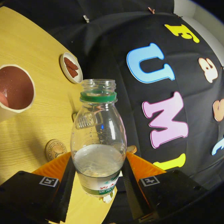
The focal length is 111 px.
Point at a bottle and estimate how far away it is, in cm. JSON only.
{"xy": [98, 139], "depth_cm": 9.4}
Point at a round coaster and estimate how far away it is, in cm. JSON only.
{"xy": [55, 149], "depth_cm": 28.9}
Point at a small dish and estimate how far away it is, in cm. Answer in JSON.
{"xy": [71, 67], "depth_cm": 59.0}
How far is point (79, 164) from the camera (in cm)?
10.0
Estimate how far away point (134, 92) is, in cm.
64.3
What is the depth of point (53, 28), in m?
0.681
